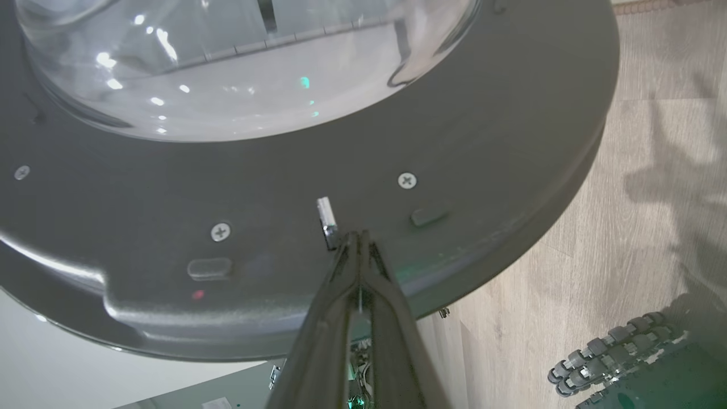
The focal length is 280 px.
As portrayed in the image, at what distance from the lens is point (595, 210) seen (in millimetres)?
499

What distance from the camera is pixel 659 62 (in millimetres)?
356

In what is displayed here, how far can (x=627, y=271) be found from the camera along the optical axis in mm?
459

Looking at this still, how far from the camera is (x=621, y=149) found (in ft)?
1.409

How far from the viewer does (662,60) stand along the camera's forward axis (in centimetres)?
35.2

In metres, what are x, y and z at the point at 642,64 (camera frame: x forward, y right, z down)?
(0.377, 0.409, -0.203)

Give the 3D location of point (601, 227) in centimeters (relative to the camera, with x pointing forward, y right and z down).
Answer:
(49.3, 44.1, 4.2)

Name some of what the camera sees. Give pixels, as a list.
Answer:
- latch hook (325, 218)

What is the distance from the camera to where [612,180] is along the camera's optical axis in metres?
0.451

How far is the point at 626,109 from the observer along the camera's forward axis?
41.1 cm

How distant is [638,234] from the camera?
42.7 centimetres

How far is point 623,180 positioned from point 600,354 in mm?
273

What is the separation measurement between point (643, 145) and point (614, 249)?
0.617ft
